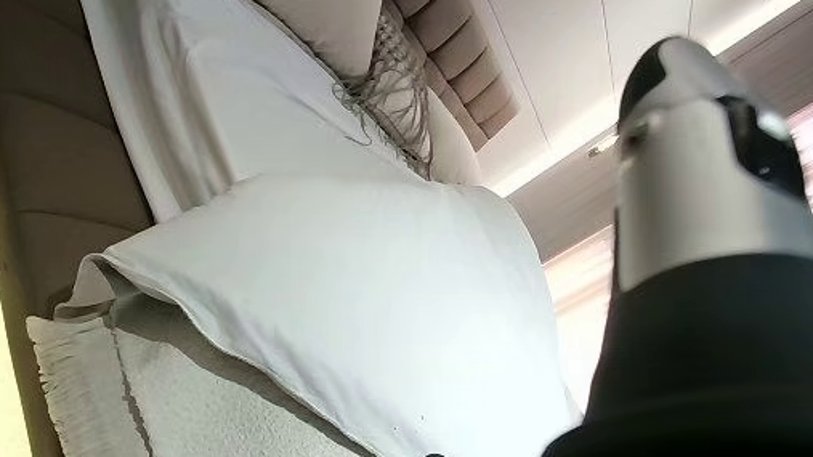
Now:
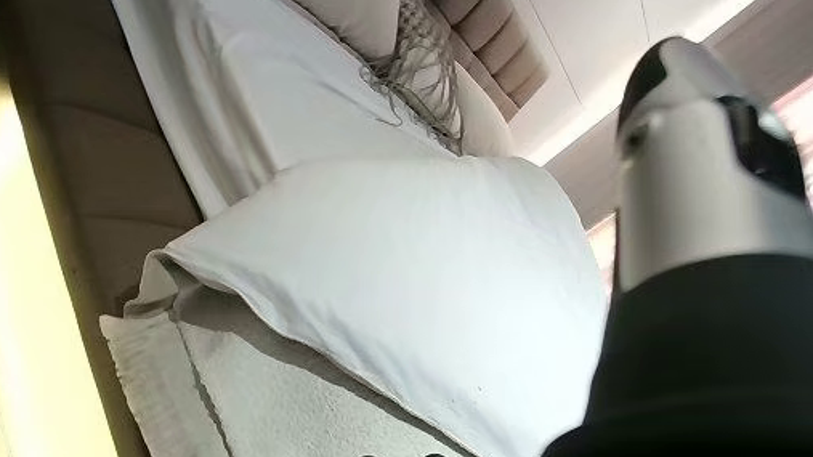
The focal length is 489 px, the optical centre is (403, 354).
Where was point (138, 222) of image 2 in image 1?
[82, 220]
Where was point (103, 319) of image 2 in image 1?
[30, 321]
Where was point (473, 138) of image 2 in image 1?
[442, 164]
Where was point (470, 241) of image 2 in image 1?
[427, 267]
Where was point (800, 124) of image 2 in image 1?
hidden
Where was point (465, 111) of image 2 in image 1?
[435, 137]
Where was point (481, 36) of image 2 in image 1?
[456, 65]
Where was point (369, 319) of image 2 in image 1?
[315, 340]
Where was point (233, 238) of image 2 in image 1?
[179, 246]
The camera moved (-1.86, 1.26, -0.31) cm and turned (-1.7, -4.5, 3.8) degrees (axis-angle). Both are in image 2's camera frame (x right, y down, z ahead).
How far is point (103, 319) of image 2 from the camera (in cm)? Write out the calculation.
Match in image 1: (30, 321)
Lens distortion: small
Corrected for the turn = (30, 321) rotated by (1.7, 4.5, -3.8) degrees = (85, 331)
Disparity in x = 85 - 103 = -18 px
Pixels from centre = 85 - 403 = -318 px
Depth = (focal length * move right - pixels from centre * move ahead) / disparity = (489 * (-1.86) - (-318) * (-0.31)) / (-18) = (-909.54 - 98.58) / (-18) = -1008.12 / (-18) = 56.0 cm
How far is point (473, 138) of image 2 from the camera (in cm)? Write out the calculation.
Match in image 1: (442, 164)
Lens distortion: small
Corrected for the turn = (442, 164) rotated by (1.7, 4.5, -3.8) degrees = (468, 142)
Disparity in x = 468 - 473 = -5 px, too small to triangulate
Depth by eye ≈ 174.4 cm
